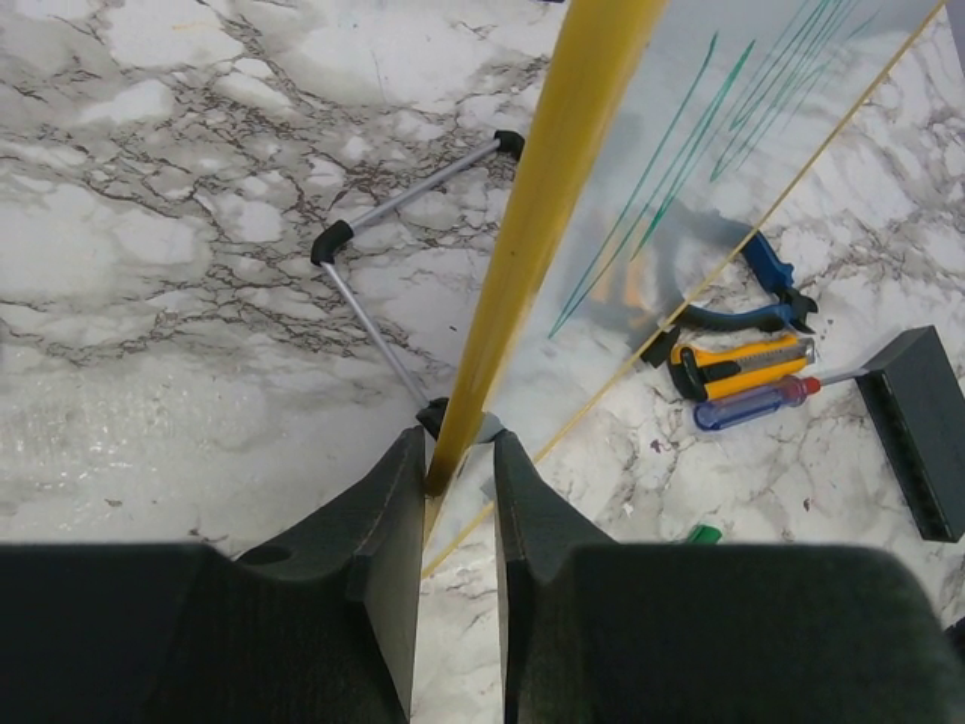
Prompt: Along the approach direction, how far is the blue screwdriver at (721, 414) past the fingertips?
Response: about 145 millimeters

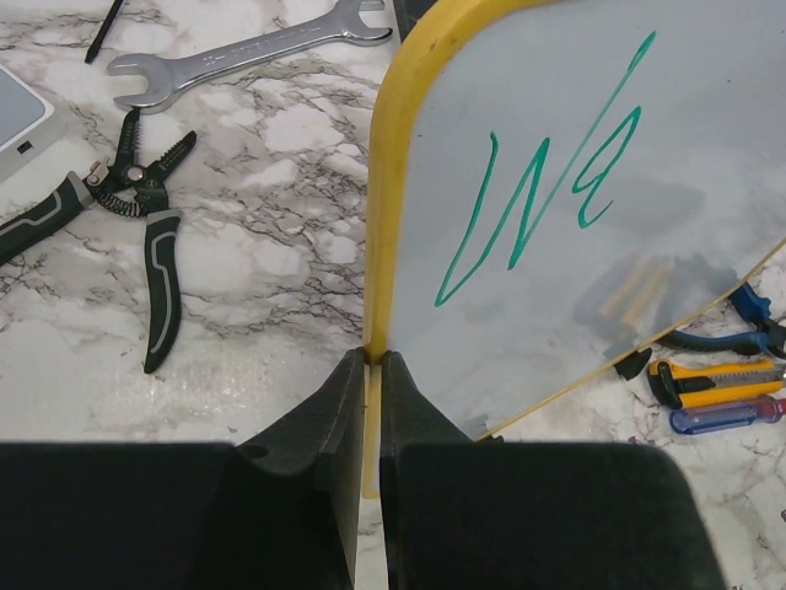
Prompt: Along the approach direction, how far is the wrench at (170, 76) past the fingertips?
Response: about 256 millimeters

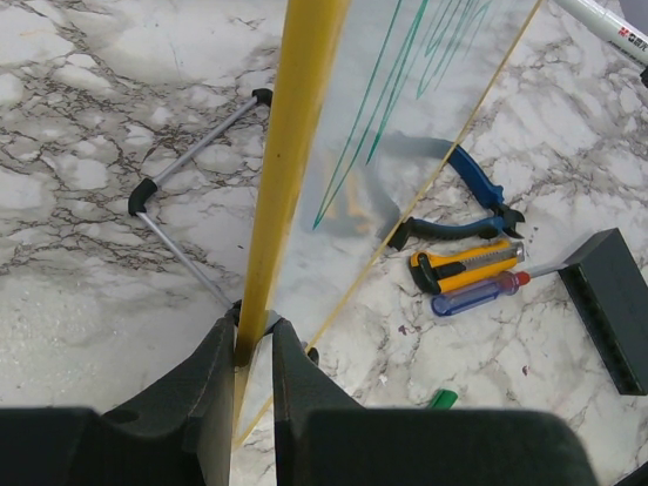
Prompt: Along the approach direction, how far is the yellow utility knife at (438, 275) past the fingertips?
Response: about 165 millimeters

